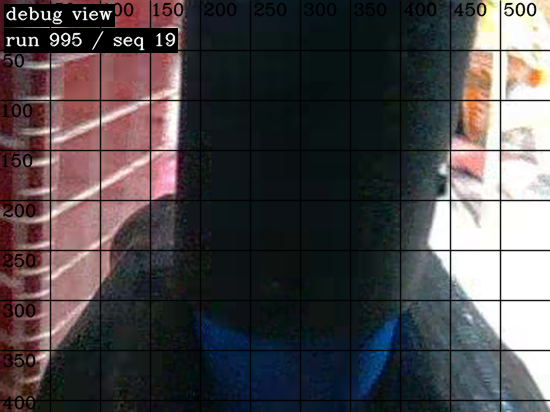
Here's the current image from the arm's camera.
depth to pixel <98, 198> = 42.6 cm
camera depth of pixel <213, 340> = 6.1 cm
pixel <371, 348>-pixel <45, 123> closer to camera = Pixel <371, 348>
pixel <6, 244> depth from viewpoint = 37.9 cm
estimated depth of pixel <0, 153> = 35.2 cm
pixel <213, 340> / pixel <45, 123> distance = 31.0 cm
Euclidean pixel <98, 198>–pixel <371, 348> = 38.8 cm
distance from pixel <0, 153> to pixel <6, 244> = 6.2 cm
